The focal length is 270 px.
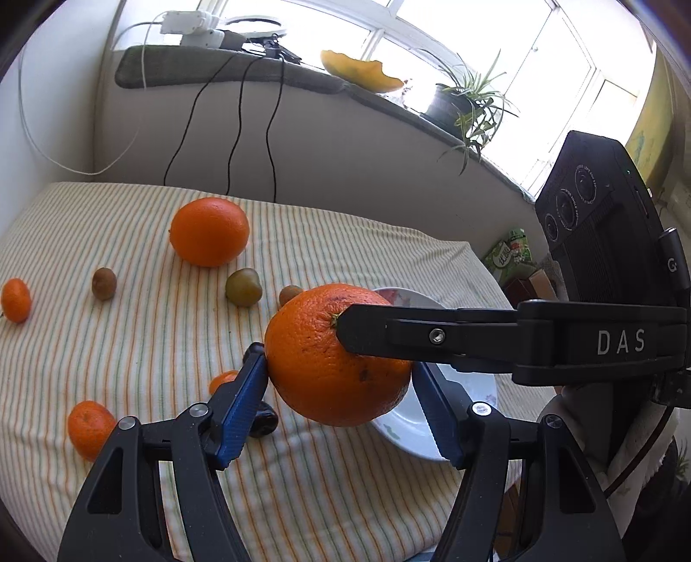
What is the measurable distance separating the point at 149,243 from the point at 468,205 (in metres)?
0.731

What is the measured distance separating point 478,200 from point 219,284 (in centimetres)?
70.2

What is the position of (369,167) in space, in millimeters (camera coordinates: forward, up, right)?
(514, 249, 60)

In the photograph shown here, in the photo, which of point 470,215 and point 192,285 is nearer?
point 192,285

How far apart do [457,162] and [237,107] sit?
19.44 inches

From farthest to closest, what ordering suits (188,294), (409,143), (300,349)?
(409,143) → (188,294) → (300,349)

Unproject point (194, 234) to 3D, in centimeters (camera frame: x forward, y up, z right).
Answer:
(19.5, 4.4, -12.2)

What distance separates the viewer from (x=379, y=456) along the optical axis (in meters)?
0.172

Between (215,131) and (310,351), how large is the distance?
438mm

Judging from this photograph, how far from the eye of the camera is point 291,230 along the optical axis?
12.67 inches

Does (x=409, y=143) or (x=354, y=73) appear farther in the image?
(x=409, y=143)

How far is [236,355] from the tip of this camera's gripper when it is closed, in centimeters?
9.9

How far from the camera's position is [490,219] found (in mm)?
718

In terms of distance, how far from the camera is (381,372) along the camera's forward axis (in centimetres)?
9.9

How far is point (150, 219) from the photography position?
0.234 meters

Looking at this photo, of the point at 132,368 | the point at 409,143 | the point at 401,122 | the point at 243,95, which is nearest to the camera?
the point at 132,368

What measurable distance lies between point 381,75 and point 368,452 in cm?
54.4

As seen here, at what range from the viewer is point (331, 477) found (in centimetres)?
14.9

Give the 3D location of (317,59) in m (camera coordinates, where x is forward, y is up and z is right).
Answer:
(0.436, 0.516, -0.051)

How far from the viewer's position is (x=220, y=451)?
0.060m

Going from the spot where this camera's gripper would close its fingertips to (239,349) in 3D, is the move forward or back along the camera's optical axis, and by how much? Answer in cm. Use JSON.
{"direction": "forward", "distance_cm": 6.1}

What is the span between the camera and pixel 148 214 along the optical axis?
237mm

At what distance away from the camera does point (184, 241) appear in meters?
0.196

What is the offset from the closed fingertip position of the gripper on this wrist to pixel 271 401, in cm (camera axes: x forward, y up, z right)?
(4.2, -4.7, -4.9)

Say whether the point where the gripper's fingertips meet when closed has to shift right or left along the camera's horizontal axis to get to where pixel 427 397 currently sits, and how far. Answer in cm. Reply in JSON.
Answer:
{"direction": "right", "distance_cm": 3.3}

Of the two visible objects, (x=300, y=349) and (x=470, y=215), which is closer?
(x=300, y=349)

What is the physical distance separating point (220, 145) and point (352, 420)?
18.25 inches
